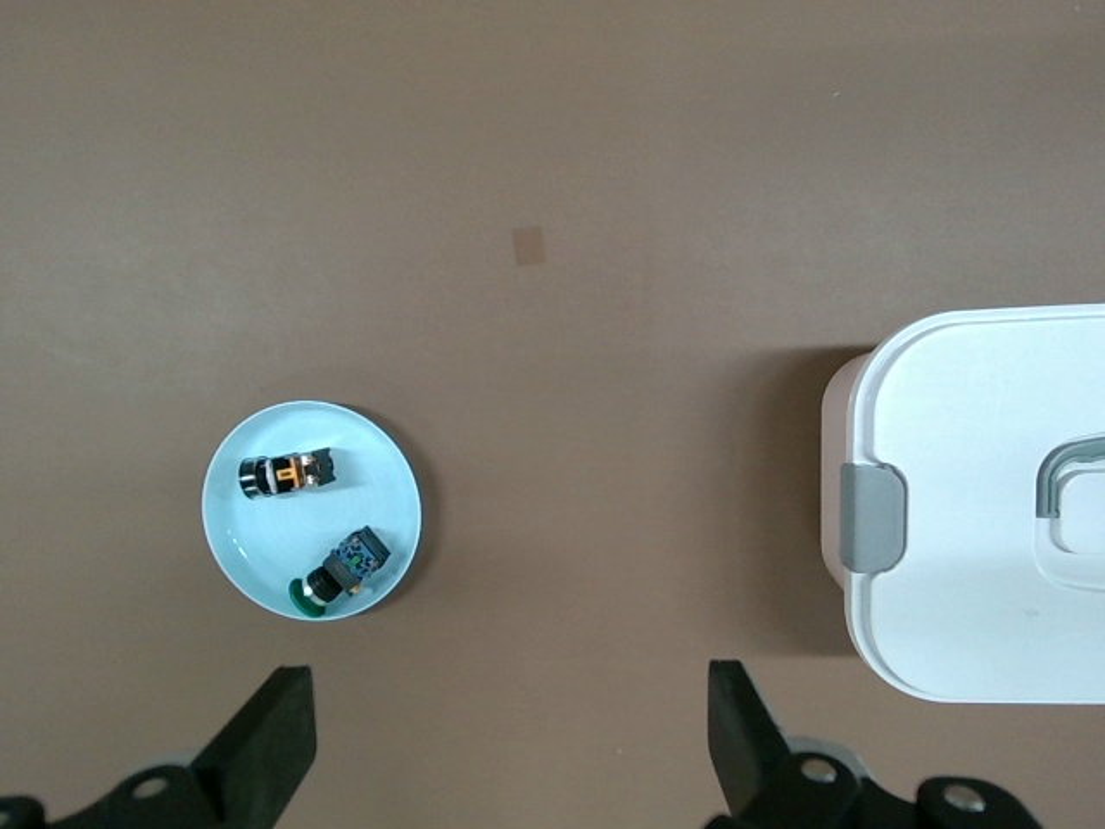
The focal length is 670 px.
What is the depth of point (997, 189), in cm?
51.4
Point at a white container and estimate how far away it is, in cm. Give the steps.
Pixel: (964, 430)
Opposite edges: (963, 311), (963, 700)
Size in the image = 700 - 311 = 389 px
True size ~ 23.2 cm
Distance = focal length * true size / size in the image = 670 * 23.2 / 389 = 40.0 cm
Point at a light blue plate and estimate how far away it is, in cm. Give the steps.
Pixel: (266, 543)
Opposite edges: (234, 432), (391, 590)
Size in the image = sqrt((391 - 234)**2 + (590 - 432)**2) = 223 px
True size ~ 18.6 cm
Distance = focal length * true size / size in the image = 670 * 18.6 / 223 = 55.9 cm
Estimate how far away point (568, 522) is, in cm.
56.0
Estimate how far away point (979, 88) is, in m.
0.508
